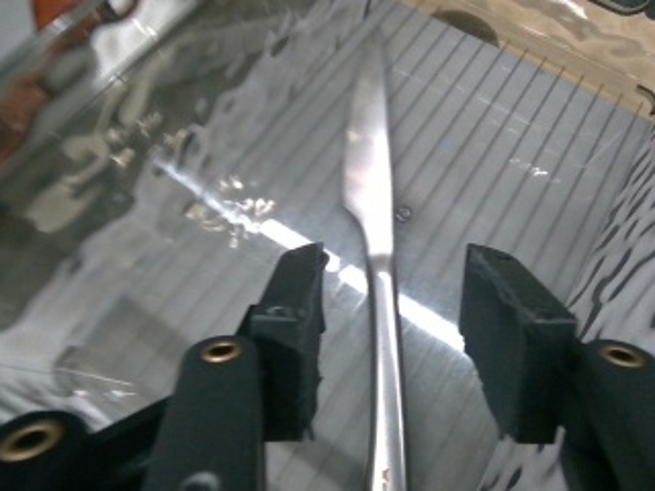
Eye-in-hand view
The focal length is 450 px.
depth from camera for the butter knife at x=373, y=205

The depth is 0.187 m.

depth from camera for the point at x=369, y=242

The depth is 0.181 m.

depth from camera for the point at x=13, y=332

The depth is 0.171 m.

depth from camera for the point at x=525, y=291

The depth is 0.076 m.

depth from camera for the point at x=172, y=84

The depth is 0.178 m.

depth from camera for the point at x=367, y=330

The depth is 0.169 m.

